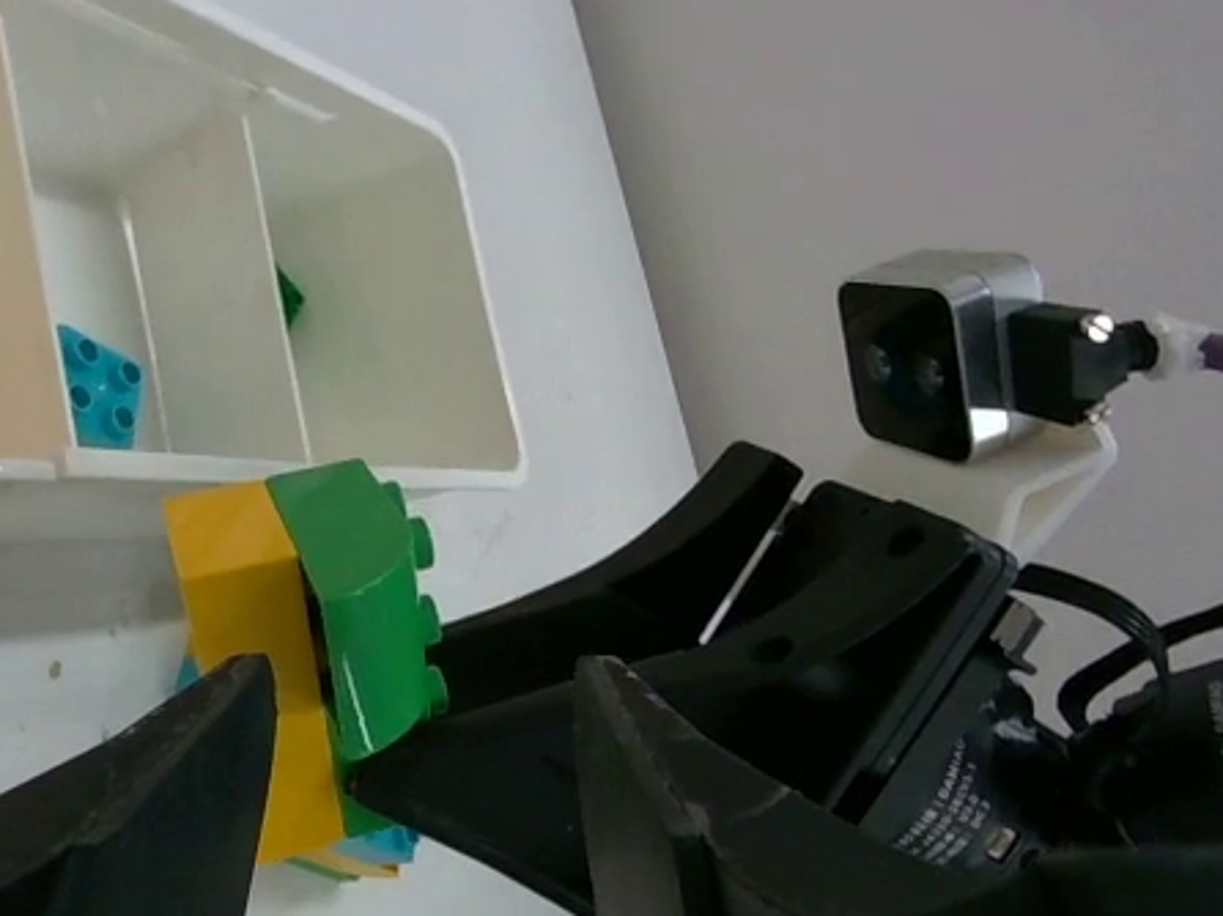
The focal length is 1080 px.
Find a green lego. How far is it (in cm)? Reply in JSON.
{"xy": [360, 547], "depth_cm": 18.1}
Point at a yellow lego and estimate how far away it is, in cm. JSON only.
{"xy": [239, 574], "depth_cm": 17.9}
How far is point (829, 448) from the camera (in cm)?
77.6
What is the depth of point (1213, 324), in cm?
64.5
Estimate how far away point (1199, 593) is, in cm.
66.2
